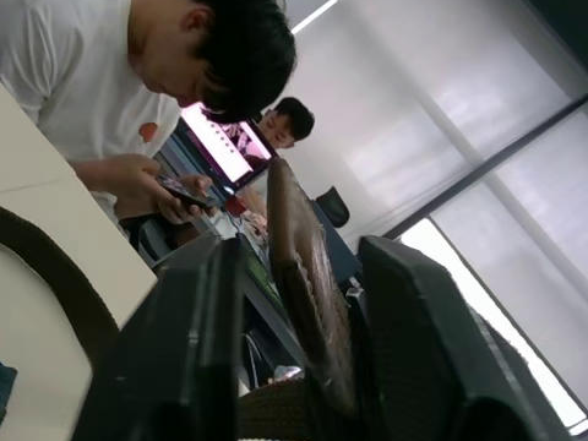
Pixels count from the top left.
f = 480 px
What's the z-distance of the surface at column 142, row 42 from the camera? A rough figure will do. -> 828 millimeters
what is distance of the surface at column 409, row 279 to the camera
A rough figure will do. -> 74 millimeters
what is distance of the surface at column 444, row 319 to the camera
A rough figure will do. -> 67 millimeters
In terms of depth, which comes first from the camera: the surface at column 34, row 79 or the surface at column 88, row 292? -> the surface at column 88, row 292
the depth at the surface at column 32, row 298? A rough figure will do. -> 407 millimeters
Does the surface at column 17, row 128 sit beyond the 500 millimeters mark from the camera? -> yes
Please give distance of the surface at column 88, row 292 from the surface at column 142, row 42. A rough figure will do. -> 543 millimeters
